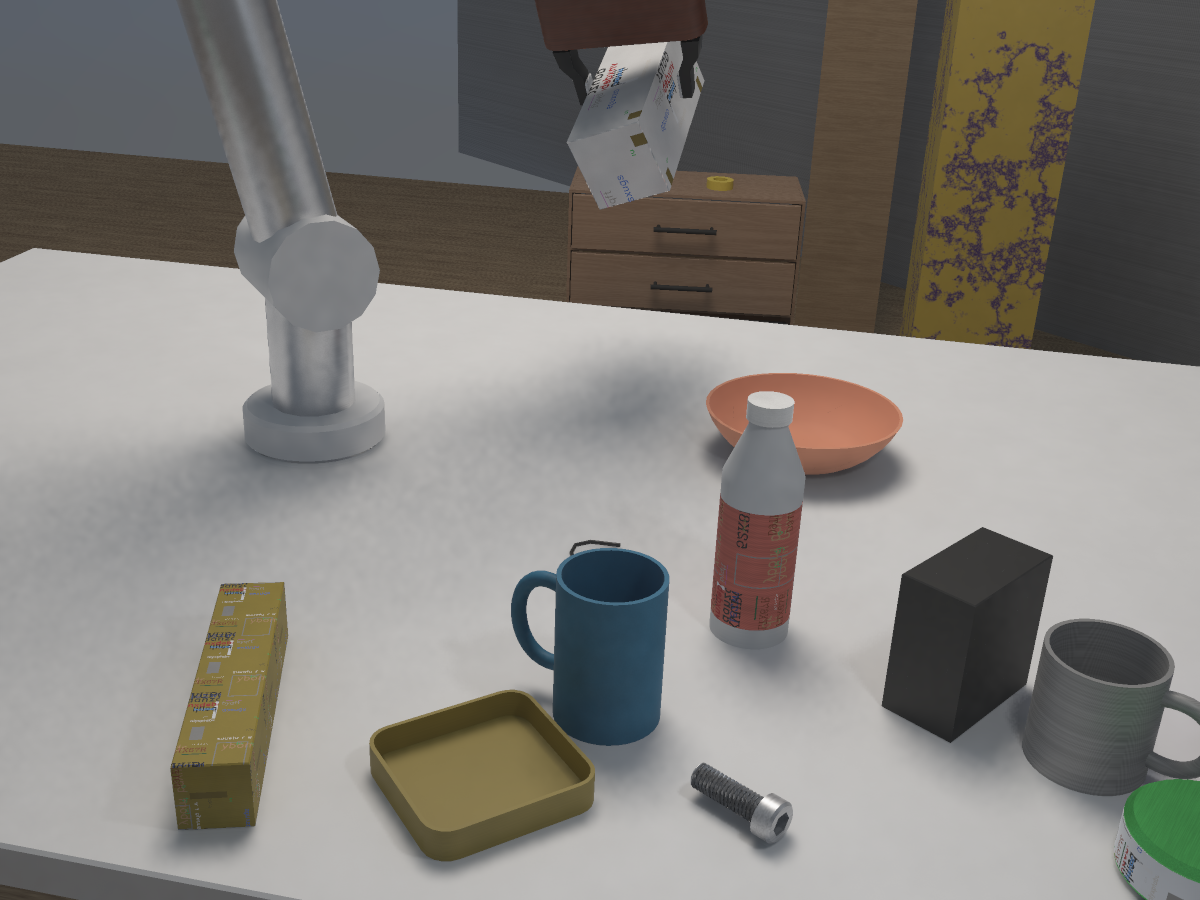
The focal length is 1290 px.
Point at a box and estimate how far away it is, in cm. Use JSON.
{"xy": [231, 709], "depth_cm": 72.9}
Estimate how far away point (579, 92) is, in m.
1.203
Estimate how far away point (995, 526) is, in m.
1.062
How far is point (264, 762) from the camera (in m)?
0.746
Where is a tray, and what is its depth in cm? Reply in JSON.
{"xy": [480, 773], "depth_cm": 74.9}
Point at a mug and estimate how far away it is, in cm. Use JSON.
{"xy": [602, 642], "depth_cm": 75.1}
